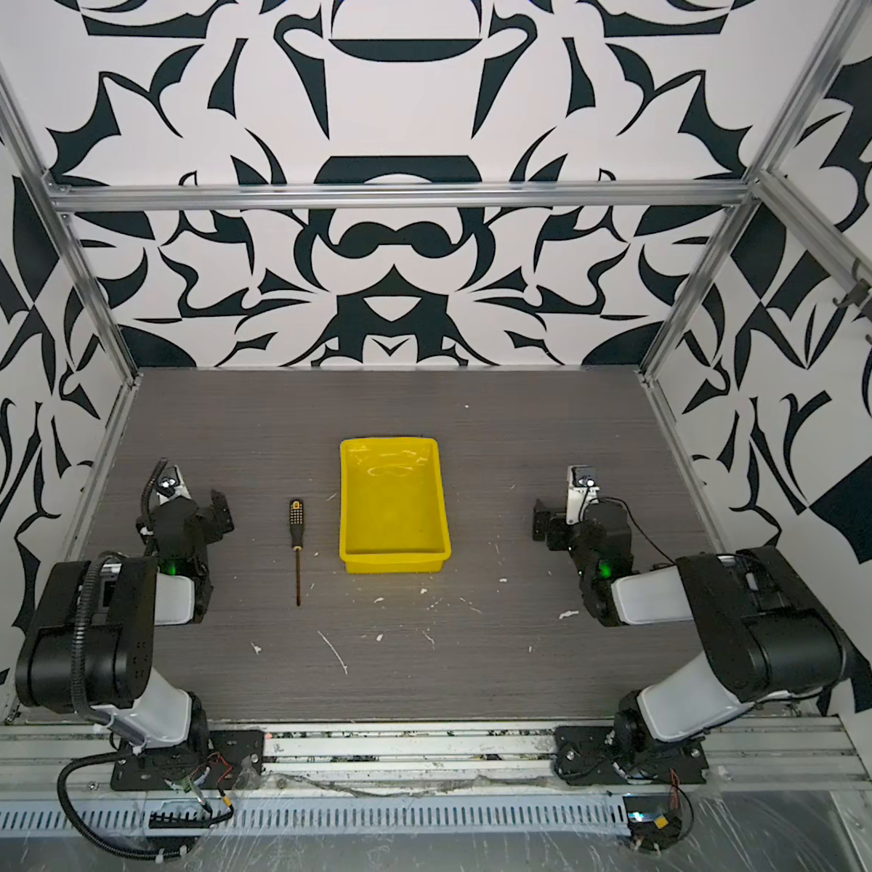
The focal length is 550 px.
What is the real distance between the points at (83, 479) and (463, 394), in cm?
82.7
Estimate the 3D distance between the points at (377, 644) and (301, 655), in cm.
11.9
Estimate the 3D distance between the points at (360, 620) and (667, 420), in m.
0.813
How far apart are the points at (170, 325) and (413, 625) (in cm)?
80.7
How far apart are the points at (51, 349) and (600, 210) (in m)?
1.029
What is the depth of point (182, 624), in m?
0.669
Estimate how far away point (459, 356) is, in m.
1.267
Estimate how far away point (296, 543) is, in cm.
95.5
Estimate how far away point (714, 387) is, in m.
1.067
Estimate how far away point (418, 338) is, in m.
1.223
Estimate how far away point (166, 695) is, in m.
0.619
